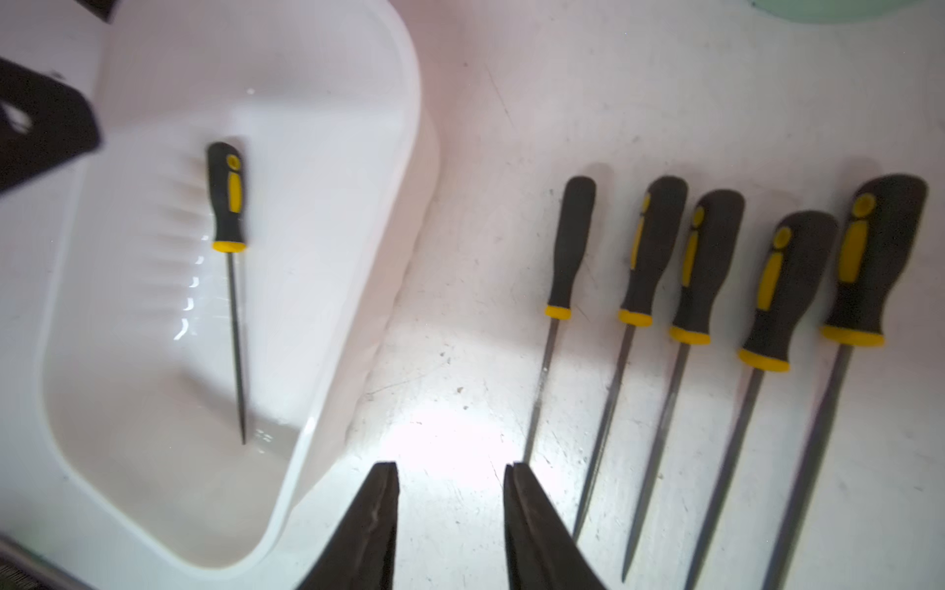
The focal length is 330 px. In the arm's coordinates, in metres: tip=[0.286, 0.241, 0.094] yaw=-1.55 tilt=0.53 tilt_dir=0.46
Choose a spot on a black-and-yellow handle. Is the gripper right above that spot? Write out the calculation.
Black-and-yellow handle: pixel (720, 207)
Where the gripper would land: (498, 396)
Gap right in the image ≈ 0.095 m
Gap up in the image ≈ 0.086 m
Image right, in the arm's axes = (cos(yaw), sin(yaw)) = (cos(-1.55), sin(-1.55)) = (0.021, -1.000)
Image up, in the arm's axes = (-sin(yaw), cos(yaw)) = (1.000, 0.021)
Move = gap right * image right + gap up * image up = 0.095 * (0.021, -1.000) + 0.086 * (1.000, 0.021) = (0.088, -0.093) m
Target = tip + move = (0.286, 0.241) + (0.088, -0.093) = (0.374, 0.148) m
Distance to move = sqrt(0.088^2 + (-0.093)^2) = 0.128 m
Lined up (within 0.02 m)? 0.128 >= 0.02, so no
